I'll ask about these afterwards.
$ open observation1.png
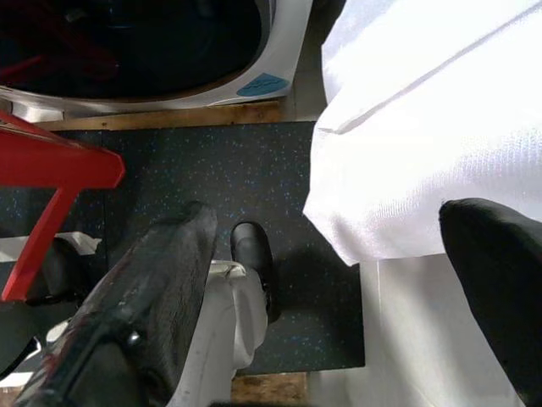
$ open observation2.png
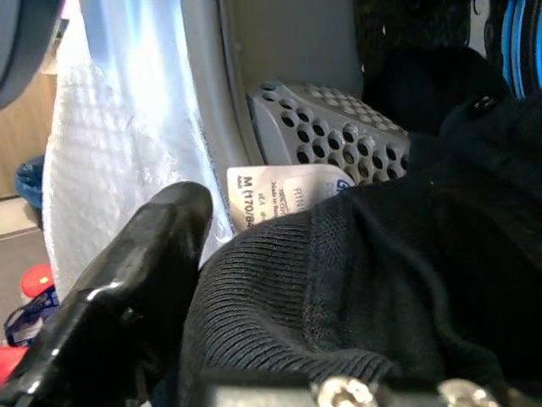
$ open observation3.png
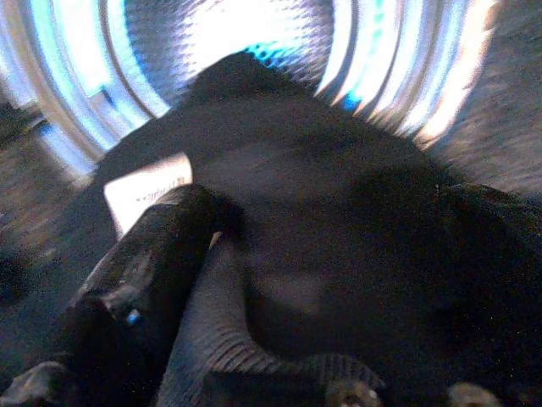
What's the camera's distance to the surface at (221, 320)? Estimated at 6.6 centimeters.
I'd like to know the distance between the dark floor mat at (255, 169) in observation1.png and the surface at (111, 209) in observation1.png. Looks like 27.8 centimeters.
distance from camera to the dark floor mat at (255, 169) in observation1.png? It's roughly 64.0 centimeters from the lens.
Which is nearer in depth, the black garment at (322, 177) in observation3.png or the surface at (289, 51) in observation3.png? The black garment at (322, 177) in observation3.png, I think.
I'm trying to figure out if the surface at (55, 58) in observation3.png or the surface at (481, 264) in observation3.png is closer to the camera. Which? The surface at (481, 264) in observation3.png is in front.
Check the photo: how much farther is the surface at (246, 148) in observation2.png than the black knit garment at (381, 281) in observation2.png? 4.5 centimeters.
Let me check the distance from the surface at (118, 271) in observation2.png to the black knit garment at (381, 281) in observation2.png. Roughly 6.5 centimeters in a straight line.
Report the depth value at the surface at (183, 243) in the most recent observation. It's about 7.3 centimeters away.
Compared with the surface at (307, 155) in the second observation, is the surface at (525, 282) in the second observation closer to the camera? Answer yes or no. Yes.
